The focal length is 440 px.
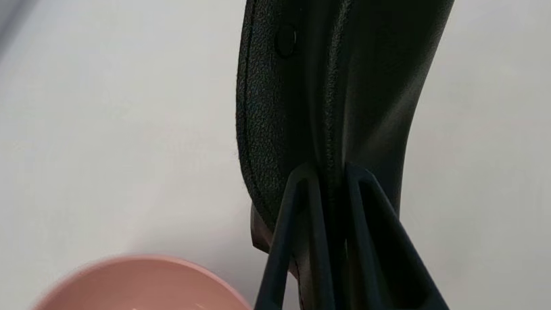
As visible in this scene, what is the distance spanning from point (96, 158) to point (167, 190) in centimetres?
5.6

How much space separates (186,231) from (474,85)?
0.232 m

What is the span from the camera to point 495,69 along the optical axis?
314 mm

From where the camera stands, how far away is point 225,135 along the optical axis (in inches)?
12.46

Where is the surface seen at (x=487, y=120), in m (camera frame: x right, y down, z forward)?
(0.153, -0.025, 0.309)

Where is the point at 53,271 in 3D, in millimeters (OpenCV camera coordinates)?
(-156, 83, 309)

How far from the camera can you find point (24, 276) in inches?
12.16

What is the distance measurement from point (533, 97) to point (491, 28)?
5.9cm

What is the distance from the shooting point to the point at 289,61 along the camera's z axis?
0.118 metres

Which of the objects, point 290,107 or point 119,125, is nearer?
point 290,107

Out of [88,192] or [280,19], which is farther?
[88,192]

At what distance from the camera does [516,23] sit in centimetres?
31.8

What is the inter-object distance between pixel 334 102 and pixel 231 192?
0.206 m

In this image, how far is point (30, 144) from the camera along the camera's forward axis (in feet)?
1.059

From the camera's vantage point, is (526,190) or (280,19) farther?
(526,190)

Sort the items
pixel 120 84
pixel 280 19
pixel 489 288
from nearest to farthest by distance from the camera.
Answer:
1. pixel 280 19
2. pixel 489 288
3. pixel 120 84

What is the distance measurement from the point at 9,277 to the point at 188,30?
0.710 feet

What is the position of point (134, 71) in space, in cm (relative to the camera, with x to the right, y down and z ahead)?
(-10.1, -6.0, 32.7)

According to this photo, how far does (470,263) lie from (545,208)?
68 millimetres

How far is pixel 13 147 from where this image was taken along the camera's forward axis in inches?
12.72

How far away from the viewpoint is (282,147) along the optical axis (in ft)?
0.403

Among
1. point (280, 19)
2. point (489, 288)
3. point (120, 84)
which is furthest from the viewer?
point (120, 84)

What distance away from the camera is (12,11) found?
338 millimetres
